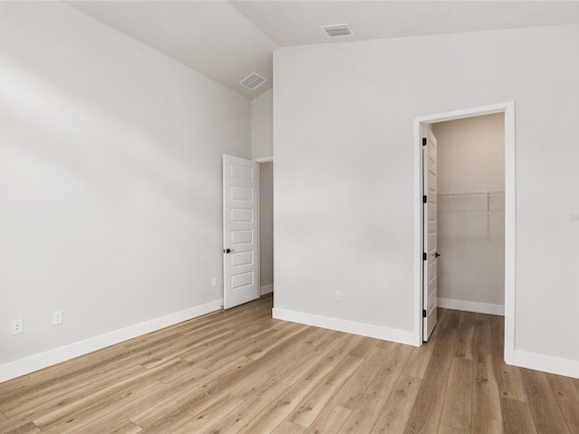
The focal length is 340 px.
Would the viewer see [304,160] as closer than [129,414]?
No

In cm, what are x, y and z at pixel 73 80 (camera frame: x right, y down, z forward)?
(-207, -131, 322)

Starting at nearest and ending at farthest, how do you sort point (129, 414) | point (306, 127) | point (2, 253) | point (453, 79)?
point (129, 414) → point (2, 253) → point (453, 79) → point (306, 127)

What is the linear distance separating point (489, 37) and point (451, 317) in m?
3.31

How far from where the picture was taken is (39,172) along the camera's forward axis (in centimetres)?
295

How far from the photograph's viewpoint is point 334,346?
3.53 m

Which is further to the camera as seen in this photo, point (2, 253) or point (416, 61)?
point (416, 61)

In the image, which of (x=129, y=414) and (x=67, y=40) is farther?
(x=67, y=40)

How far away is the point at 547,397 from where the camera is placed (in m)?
2.58

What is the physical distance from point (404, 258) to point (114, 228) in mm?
3096

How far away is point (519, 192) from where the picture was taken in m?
3.08

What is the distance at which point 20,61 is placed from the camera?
2.84 metres

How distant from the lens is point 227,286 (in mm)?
4965

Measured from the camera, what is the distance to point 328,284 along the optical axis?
4.14 metres

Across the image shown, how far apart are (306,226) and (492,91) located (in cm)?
237

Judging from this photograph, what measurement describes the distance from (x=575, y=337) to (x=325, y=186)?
8.83ft

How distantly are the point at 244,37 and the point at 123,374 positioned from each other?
3774mm

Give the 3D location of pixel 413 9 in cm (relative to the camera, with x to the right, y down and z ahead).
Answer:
(112, -189, 313)

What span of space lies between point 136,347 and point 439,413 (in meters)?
2.83

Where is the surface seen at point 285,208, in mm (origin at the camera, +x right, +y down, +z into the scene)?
(-50, -113, 4450)

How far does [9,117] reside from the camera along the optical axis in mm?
2765

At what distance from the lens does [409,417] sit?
2.31 metres

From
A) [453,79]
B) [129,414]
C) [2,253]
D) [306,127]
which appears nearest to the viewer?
[129,414]
